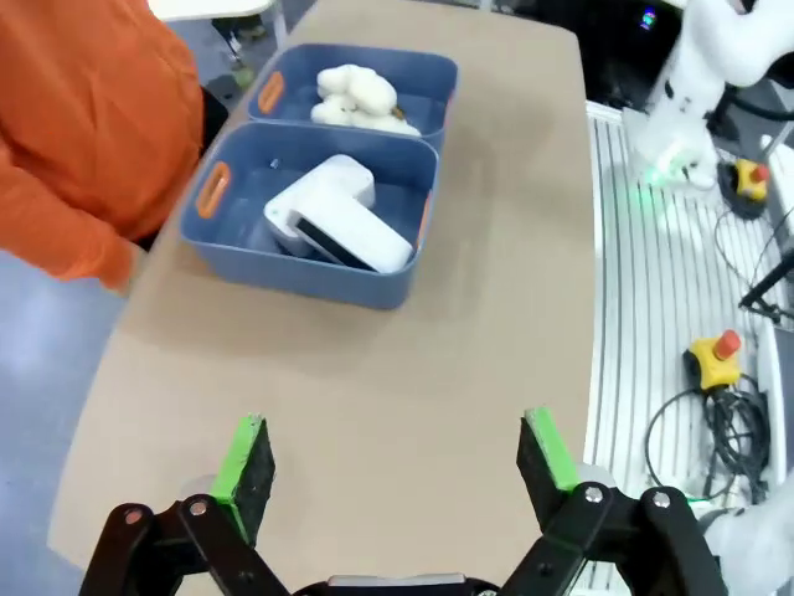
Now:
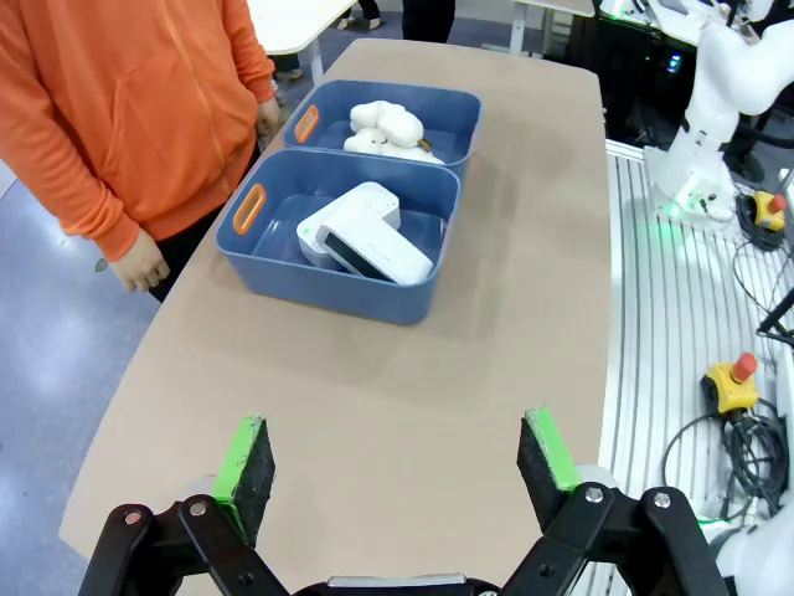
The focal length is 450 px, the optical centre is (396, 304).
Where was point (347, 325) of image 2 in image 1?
[323, 312]
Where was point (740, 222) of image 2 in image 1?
[721, 190]
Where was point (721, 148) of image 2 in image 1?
[705, 116]
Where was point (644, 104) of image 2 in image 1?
[618, 61]
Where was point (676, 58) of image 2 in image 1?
[650, 15]
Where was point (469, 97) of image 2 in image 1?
[445, 61]
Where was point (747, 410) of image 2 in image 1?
[729, 386]
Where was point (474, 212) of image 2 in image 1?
[452, 185]
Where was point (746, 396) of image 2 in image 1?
[729, 373]
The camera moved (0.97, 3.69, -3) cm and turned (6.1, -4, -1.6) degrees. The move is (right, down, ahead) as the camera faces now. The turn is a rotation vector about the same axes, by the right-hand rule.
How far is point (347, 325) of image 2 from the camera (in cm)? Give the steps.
Match in image 1: (323, 312)
Lens distortion: small
Without the rotation = (323, 312) rotated by (-6.1, 4, 1.6) degrees = (354, 358)
Parallax in y = 358 − 325 = 33 px
Pixels from centre = 358 − 304 = 54 px
Depth = (focal length × move down − pixels from centre × move ahead) ÷ parallax = (450 × 3.69 − 54 × (-3)) ÷ 33 = (1660.5 − (-162)) ÷ 33 = 1822.5 ÷ 33 = 55.2 cm
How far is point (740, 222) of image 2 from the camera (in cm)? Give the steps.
Match in image 1: (721, 190)
Lens distortion: too large to triangulate
Estimated depth ≈ 82.3 cm
